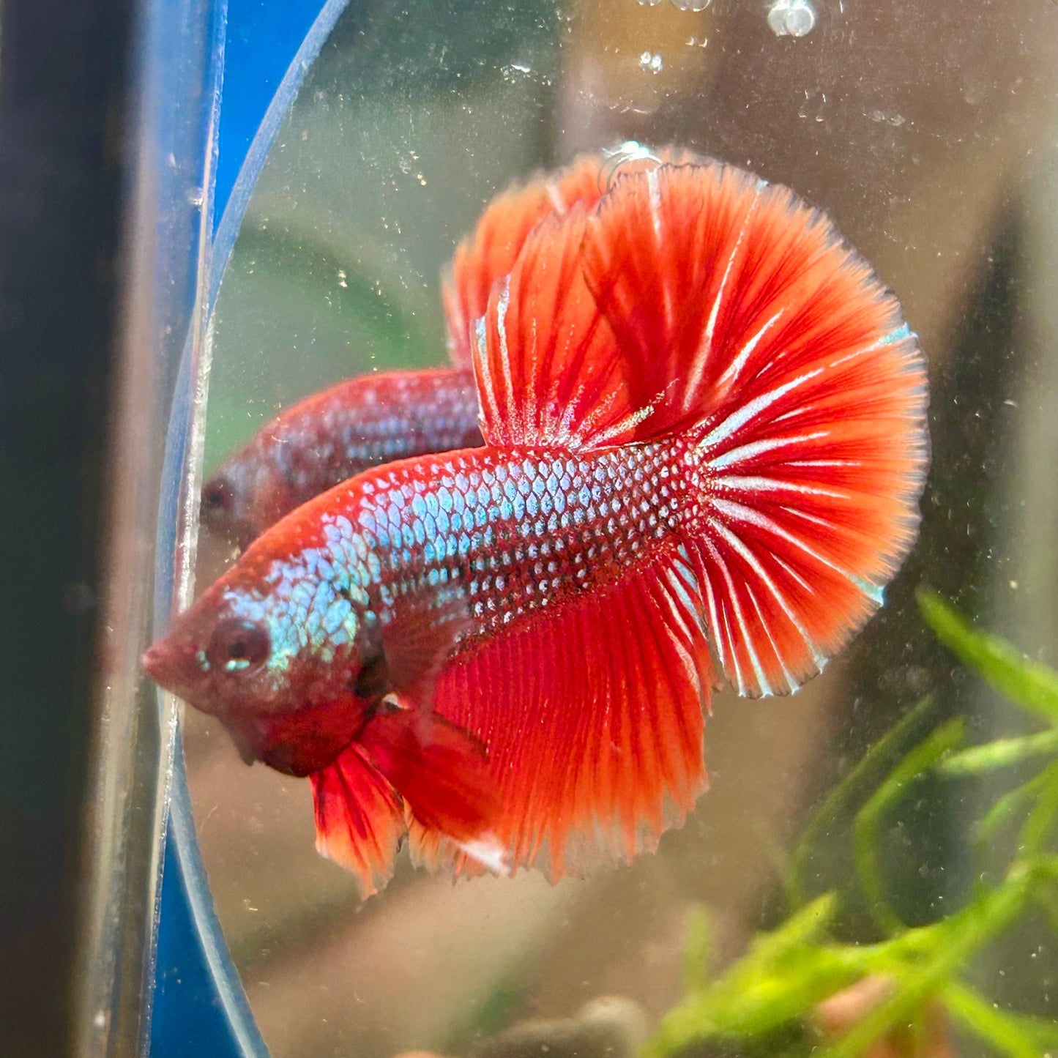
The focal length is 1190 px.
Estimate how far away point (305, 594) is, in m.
0.074
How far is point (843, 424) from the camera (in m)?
0.087
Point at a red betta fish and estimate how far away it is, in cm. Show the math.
Pixel: (584, 537)
Opposite edges: (314, 796), (865, 268)
Span in the image = √((865 − 314)² + (796 − 268)²) = 763 px
Real span ≈ 5.3 cm
Distance = focal length × real span ÷ span in the image = 1190 × 5.3 ÷ 763 = 8.3 cm
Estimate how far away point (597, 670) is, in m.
0.085
